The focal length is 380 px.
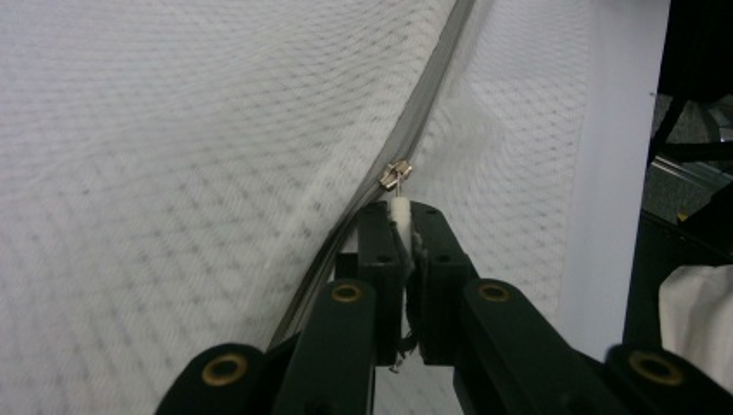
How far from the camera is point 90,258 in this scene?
0.429 ft

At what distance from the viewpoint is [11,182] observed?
0.140 m

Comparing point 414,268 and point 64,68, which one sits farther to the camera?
point 64,68

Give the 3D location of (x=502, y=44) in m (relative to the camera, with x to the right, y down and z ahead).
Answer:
(0.077, -0.093, 0.212)

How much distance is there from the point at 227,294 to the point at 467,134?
127 mm

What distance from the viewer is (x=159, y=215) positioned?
14.0cm

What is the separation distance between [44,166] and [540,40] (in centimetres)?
25.1

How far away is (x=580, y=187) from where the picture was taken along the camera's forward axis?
17.6 centimetres

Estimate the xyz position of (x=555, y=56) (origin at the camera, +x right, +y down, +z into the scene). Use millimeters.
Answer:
(108, -86, 213)

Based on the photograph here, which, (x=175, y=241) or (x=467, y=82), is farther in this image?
(x=467, y=82)

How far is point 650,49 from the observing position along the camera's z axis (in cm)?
22.3

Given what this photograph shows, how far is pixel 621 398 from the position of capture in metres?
0.056

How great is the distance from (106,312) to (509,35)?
234 millimetres

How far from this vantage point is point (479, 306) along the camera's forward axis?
6.8cm

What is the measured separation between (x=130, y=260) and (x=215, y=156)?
49 millimetres

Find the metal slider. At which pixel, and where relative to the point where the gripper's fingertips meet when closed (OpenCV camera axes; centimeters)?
[395,173], offset (0.1, -2.0, 2.1)

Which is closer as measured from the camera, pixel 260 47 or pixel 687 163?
pixel 260 47

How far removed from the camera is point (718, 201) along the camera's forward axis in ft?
1.178
